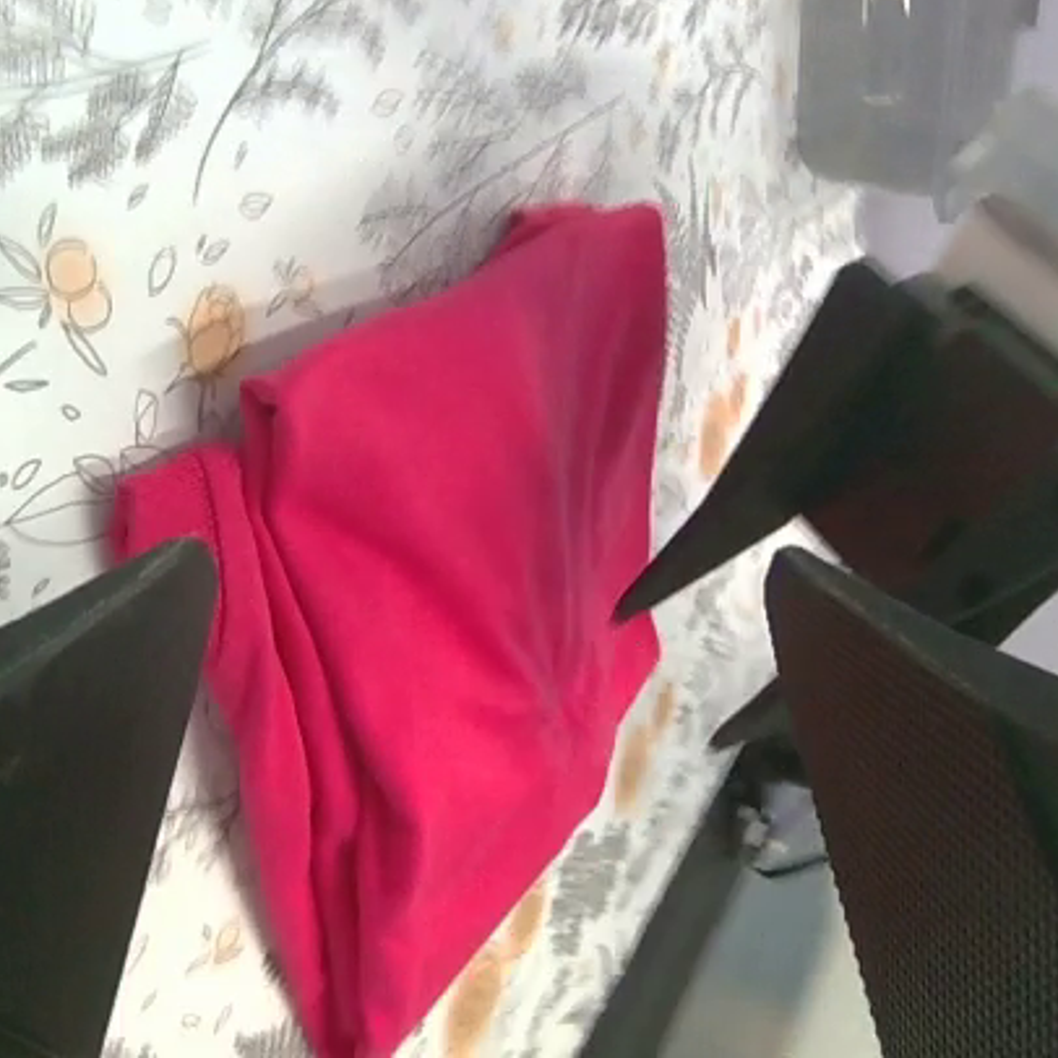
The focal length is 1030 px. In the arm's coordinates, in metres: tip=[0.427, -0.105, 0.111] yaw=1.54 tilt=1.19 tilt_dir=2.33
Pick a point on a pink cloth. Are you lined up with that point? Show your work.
Pink cloth: pixel (426, 517)
Spot straight below the gripper: (79, 499)
Error right in the image ≈ 0.077 m
Error up in the image ≈ -0.016 m
Image right, in the arm's axes = (cos(yaw), sin(yaw)) = (cos(1.54), sin(1.54)) = (0.031, 1.000)
Image up, in the arm's axes = (-sin(yaw), cos(yaw)) = (-1.000, 0.031)
Move = error right · image right + error up · image up = 0.077 · (0.031, 1.000) + (-0.016) · (-1.000, 0.031) = (0.018, 0.077) m
New position = tip + move = (0.427, -0.105) + (0.018, 0.077) = (0.445, -0.028) m
Distance to move = √(0.018² + 0.077²) = 0.079 m
Lined up (within 0.02 m)? 0.079 ≥ 0.02, so no
